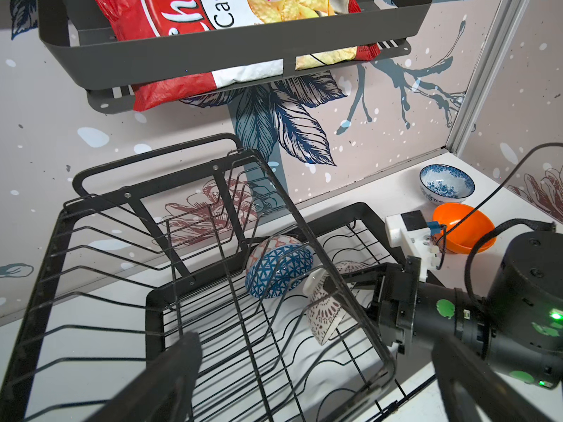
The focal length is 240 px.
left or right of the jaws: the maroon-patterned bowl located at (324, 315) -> Should be right.
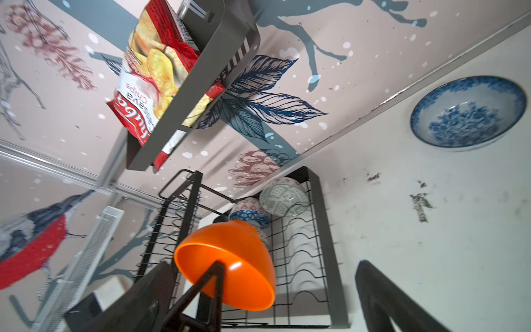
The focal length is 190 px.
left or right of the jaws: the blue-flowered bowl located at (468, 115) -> Should be right.
